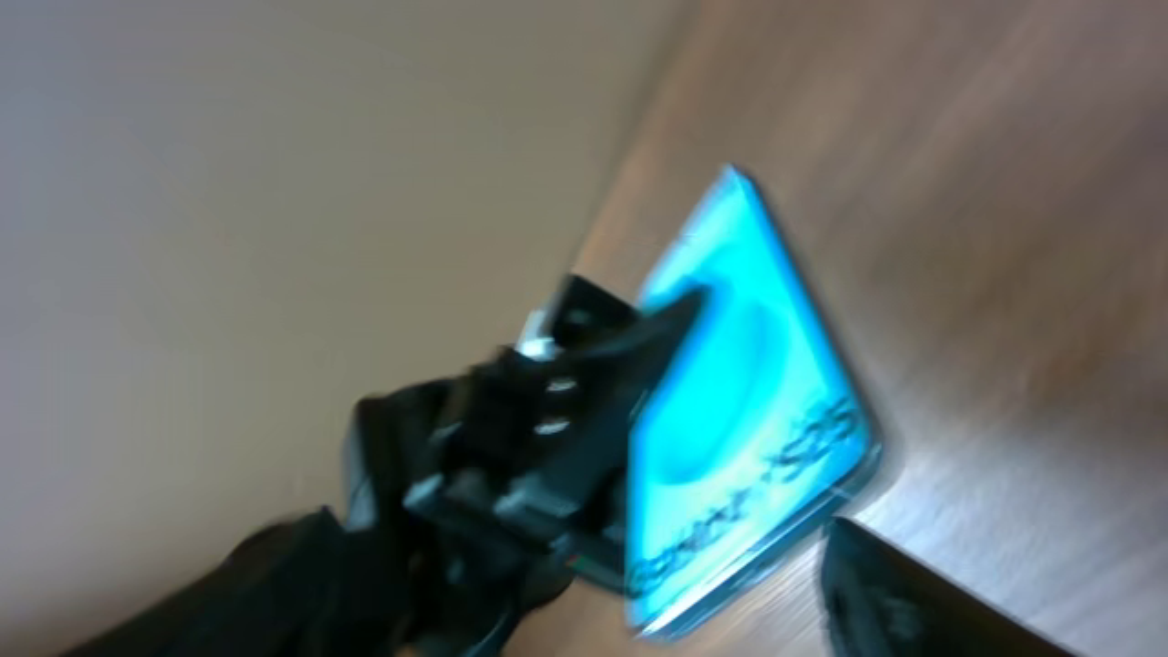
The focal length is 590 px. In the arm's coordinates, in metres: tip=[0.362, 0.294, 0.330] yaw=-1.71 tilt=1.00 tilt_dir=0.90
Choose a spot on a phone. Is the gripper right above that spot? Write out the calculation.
Phone: at (756, 437)
Spot straight below the gripper: (1119, 403)
Gap right in the image ≈ -0.017 m
Gap up in the image ≈ 0.008 m, after correcting for the viewing angle (in raw pixels, the point is below the landing spot)
Image right, in the arm's axes = (cos(yaw), sin(yaw)) = (cos(-1.71), sin(-1.71)) = (-0.139, -0.990)
Image up, in the arm's axes = (-sin(yaw), cos(yaw)) = (0.990, -0.139)
Move = gap right × image right + gap up × image up = -0.017 × (-0.139, -0.990) + 0.008 × (0.990, -0.139) = (0.010, 0.016) m
New position = tip + move = (0.362, 0.294) + (0.010, 0.016) = (0.372, 0.310) m
Distance to move = √(0.010² + 0.016²) = 0.019 m
Lined up (within 0.02 m)? 0.019 < 0.02, so yes
